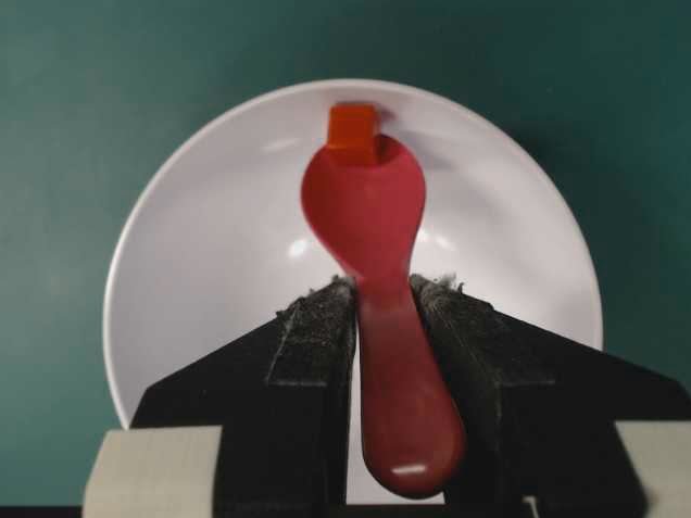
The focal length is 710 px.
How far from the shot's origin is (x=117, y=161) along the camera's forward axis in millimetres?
303

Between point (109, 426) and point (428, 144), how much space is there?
0.596 ft

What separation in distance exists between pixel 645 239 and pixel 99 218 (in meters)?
0.222

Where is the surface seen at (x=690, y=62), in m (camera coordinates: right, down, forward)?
(0.128, -0.073, 0.263)

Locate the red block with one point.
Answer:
(352, 126)

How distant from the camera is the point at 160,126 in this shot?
0.300m

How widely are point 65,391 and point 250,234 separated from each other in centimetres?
11.5

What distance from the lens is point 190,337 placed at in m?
0.258

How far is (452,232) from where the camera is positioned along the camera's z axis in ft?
0.847

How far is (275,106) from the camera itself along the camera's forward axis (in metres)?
0.228

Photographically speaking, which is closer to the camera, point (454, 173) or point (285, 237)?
point (454, 173)

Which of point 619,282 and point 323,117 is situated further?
point 619,282

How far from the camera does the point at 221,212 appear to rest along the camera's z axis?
256 mm

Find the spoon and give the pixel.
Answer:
[368, 216]

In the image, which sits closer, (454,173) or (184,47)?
(454,173)

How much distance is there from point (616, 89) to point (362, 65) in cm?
9.8

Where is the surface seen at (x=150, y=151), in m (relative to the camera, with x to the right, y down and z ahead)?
(-0.083, -0.046, 0.300)

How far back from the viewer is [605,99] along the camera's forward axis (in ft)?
0.880

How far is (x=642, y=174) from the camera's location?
265mm
